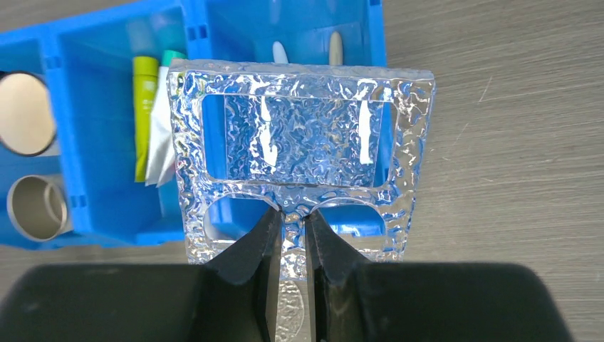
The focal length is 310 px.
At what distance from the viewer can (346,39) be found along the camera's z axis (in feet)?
1.106

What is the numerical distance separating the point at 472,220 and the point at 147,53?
411mm

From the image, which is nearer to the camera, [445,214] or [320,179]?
[320,179]

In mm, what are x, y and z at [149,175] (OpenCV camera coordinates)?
(-171, 1, 354)

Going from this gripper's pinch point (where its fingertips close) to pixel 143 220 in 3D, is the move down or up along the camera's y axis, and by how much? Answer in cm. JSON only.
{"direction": "down", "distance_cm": 3.7}

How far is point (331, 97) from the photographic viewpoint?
13.4 centimetres

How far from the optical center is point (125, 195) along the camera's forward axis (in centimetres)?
34.9

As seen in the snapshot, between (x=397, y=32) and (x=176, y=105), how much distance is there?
28.5 centimetres

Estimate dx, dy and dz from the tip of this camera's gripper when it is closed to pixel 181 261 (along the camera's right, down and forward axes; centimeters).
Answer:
(-15.5, 9.9, 26.6)

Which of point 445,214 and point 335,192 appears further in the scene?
point 445,214

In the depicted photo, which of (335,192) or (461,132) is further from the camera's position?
(461,132)

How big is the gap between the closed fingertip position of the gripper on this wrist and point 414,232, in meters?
0.248

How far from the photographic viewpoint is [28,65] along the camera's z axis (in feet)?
1.064

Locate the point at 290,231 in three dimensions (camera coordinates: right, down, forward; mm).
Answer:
(-4, 27, 149)

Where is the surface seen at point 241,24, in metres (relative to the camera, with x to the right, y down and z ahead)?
(-0.055, -0.145, 0.296)

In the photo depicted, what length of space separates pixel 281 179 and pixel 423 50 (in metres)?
0.267

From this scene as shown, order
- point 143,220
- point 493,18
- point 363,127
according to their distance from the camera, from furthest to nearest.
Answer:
point 143,220, point 493,18, point 363,127

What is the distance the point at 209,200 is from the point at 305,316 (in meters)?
0.300

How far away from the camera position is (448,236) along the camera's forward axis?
0.345 m

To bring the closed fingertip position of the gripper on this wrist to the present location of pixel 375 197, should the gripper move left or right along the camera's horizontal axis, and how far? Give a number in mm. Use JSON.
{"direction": "right", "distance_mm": 39}

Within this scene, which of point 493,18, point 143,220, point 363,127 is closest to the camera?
point 363,127

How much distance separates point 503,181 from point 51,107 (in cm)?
46.5

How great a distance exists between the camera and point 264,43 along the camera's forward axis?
34.4cm

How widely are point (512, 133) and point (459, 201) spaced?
0.288ft

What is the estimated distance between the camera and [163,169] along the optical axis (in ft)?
1.152

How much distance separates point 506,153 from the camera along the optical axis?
0.323 meters

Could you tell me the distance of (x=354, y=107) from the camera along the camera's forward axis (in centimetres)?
13.6
